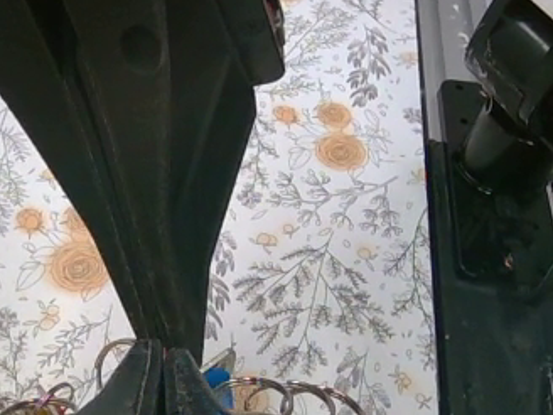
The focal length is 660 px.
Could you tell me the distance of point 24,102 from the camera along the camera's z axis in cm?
13.6

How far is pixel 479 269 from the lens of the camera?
469 millimetres

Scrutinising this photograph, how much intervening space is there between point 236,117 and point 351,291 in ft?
0.92

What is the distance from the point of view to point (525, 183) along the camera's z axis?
1.646 feet

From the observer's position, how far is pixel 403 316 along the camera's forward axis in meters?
0.44

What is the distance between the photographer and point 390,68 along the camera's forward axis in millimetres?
606

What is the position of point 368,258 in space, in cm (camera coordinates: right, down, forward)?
(6.2, 3.6, 46.8)

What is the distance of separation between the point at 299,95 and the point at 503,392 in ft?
0.92

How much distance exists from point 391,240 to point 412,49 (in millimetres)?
219

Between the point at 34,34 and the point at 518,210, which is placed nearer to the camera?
the point at 34,34

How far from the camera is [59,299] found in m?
0.41

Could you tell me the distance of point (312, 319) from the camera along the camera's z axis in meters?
0.43

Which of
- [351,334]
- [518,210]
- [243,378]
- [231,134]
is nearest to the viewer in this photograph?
[231,134]

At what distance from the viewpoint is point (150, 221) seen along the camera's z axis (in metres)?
0.15

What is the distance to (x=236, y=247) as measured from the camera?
46.0cm

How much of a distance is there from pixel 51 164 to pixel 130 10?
0.128 feet

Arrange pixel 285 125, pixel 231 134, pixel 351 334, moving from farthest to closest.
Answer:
pixel 285 125
pixel 351 334
pixel 231 134

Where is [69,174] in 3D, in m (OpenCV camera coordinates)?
(-0.046, -0.007, 0.144)

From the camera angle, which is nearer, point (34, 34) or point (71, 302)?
point (34, 34)

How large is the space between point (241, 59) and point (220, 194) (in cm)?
3.6

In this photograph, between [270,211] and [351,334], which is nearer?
[351,334]

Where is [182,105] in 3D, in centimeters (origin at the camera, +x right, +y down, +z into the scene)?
(-2.3, -2.5, 16.2)

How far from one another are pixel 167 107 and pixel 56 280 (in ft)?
1.04
